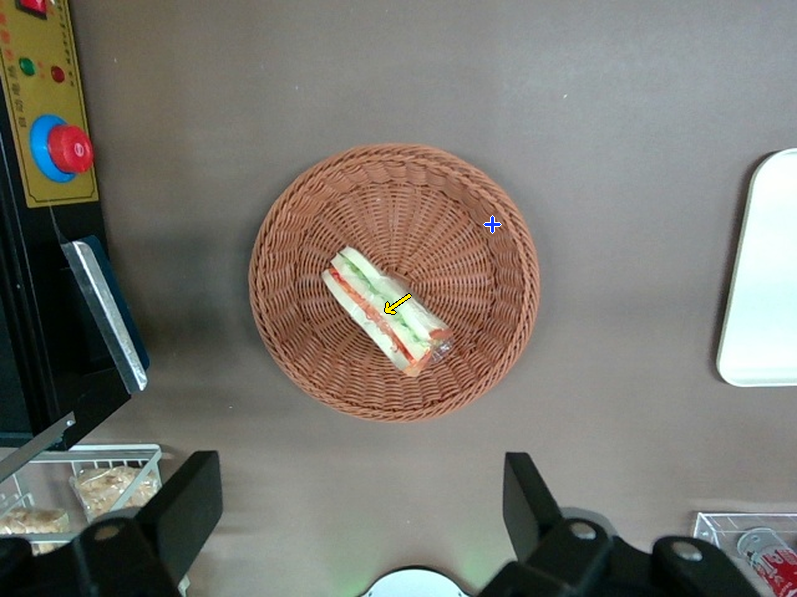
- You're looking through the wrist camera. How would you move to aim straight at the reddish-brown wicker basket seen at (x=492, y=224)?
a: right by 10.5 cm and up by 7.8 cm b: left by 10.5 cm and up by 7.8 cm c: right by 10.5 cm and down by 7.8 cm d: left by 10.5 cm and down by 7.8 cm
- a: right by 10.5 cm and up by 7.8 cm
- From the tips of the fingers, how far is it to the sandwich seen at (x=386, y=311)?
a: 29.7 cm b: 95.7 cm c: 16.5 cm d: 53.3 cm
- a: 29.7 cm
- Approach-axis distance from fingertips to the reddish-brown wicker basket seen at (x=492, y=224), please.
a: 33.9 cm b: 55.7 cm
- a: 33.9 cm
